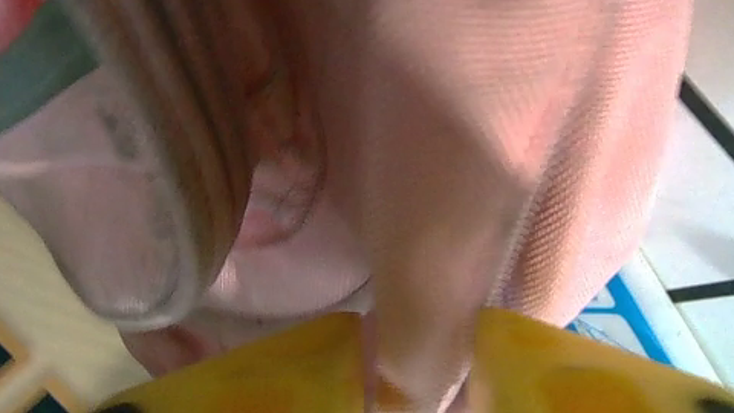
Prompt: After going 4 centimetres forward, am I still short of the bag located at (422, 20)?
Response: No

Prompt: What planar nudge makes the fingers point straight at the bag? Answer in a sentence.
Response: In the plane normal to the approach direction, the tool must move to align with the bag by 0.1 centimetres to the right and 4.6 centimetres up.

